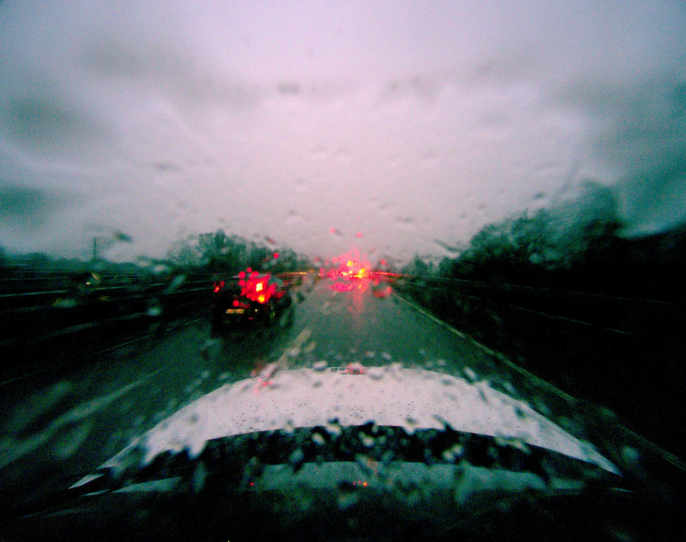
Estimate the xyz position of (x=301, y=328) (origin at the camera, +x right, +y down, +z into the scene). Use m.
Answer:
(-1.19, 1.49, 6.54)

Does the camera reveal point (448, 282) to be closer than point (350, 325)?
No

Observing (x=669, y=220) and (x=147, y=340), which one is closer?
(x=147, y=340)

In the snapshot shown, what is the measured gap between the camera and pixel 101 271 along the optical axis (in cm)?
2079

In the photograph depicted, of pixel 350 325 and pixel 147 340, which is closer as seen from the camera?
pixel 147 340

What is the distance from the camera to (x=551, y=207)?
34.4 feet

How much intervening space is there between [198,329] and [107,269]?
74.5 ft

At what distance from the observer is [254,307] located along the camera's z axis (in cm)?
589

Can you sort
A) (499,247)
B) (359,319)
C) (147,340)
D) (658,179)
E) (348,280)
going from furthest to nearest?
(348,280), (499,247), (658,179), (359,319), (147,340)

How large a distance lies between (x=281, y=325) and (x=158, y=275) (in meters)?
19.5

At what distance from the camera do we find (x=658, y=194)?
7331 millimetres

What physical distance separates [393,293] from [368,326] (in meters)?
9.92

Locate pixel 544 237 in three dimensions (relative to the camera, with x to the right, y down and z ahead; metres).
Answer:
(8.10, -1.29, 10.59)

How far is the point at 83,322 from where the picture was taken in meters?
5.56

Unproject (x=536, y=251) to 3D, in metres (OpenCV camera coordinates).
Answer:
(6.88, -0.64, 9.34)

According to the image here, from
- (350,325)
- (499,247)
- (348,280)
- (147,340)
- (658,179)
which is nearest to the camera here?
(147,340)

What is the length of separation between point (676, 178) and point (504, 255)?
551 centimetres

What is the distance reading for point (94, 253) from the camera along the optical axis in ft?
67.0

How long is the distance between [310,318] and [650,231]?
10.00m

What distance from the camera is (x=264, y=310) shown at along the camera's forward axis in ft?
20.8

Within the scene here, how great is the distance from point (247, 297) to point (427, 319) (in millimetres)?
5252

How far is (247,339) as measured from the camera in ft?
18.8

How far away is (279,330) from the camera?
21.0 feet
